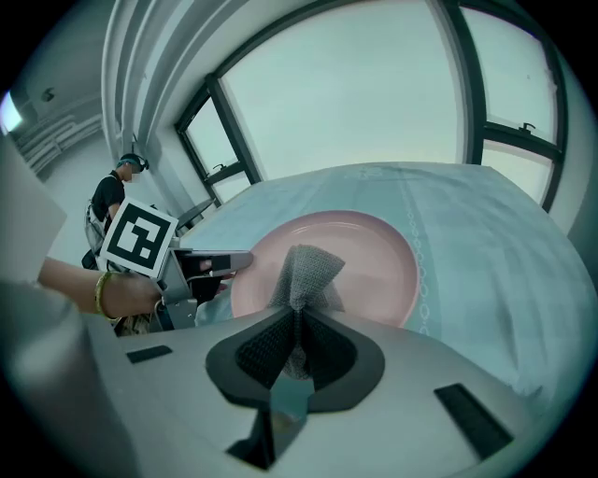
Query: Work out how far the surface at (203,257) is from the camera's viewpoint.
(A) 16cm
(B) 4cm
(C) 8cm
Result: A
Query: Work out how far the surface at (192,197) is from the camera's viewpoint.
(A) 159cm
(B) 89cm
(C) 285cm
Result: A
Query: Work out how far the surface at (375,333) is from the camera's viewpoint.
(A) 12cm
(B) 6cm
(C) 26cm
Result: B
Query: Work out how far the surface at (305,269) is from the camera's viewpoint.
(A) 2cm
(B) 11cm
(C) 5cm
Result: B
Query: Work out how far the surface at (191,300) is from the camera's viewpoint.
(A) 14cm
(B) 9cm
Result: A
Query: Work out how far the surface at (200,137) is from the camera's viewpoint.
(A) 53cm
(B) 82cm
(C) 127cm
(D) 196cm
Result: C
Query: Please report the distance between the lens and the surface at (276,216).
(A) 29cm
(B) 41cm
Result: B
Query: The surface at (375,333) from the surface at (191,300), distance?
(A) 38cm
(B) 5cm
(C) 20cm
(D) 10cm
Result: C
